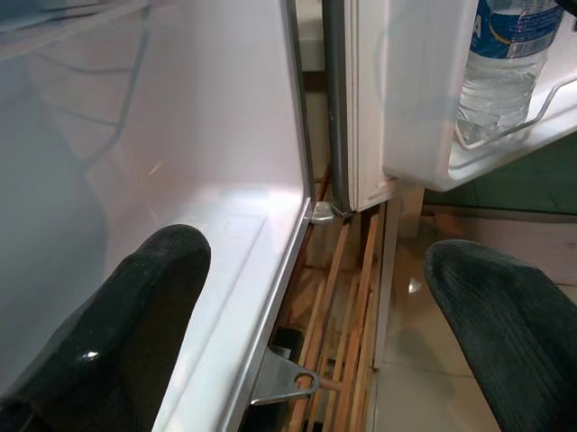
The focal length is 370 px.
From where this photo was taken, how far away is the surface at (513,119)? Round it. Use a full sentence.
The range from the camera to the surface at (513,119) is 31 cm.
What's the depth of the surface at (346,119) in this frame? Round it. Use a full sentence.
The distance between the lens and the surface at (346,119) is 30 cm.
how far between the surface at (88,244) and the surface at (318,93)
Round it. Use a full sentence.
The distance of the surface at (88,244) from the surface at (318,93) is about 24 cm.
